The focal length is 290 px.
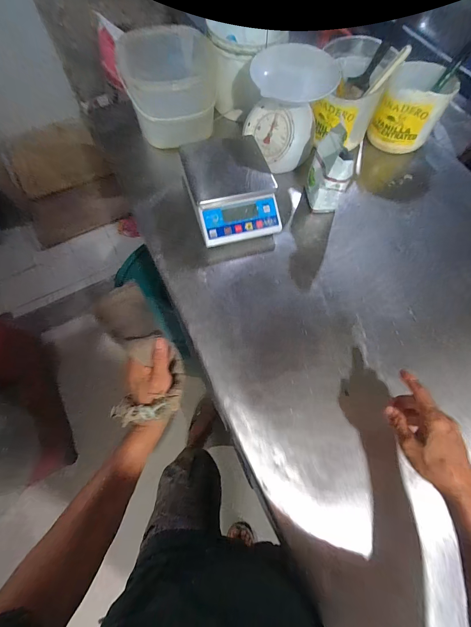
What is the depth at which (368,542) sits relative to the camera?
0.434m

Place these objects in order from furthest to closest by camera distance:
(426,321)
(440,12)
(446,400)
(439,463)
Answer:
(440,12)
(426,321)
(446,400)
(439,463)

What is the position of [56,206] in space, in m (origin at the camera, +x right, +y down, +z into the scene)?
(-0.990, -0.593, 1.576)

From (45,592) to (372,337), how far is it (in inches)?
23.62

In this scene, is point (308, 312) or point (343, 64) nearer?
point (308, 312)

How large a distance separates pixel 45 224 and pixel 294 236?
4.954ft

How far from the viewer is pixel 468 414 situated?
20.47 inches

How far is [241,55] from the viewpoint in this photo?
0.663 metres

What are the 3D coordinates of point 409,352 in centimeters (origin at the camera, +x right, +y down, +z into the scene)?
(33.9, 7.6, 55.8)

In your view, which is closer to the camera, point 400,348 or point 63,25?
point 400,348

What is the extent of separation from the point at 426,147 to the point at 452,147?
672 mm

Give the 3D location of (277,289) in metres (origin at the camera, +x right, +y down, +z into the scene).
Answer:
(0.089, -0.052, 0.613)

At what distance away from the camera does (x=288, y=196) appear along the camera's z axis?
69.7cm

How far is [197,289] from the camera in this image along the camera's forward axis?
0.594 metres

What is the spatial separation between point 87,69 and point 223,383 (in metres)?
2.003

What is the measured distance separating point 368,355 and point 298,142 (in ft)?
1.668

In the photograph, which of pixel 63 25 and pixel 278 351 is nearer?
pixel 278 351

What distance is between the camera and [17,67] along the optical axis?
1446mm

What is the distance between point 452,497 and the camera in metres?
0.334

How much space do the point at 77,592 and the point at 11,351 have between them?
1180 mm

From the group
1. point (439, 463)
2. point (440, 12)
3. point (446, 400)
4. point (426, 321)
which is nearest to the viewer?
point (439, 463)

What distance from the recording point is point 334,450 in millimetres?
493

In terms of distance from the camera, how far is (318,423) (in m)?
0.512
